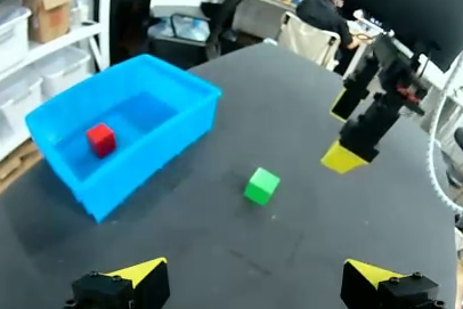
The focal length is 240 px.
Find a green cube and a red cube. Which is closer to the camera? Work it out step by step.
Green cube: at (261, 186), depth ≈ 28.3 cm
Red cube: at (102, 139), depth ≈ 25.3 cm
Compare the depths: 25.3 < 28.3
Closer: red cube
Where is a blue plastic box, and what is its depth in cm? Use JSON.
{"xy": [157, 108], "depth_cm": 35.8}
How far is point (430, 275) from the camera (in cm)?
29.5
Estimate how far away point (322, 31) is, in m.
1.478
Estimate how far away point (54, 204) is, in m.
0.210
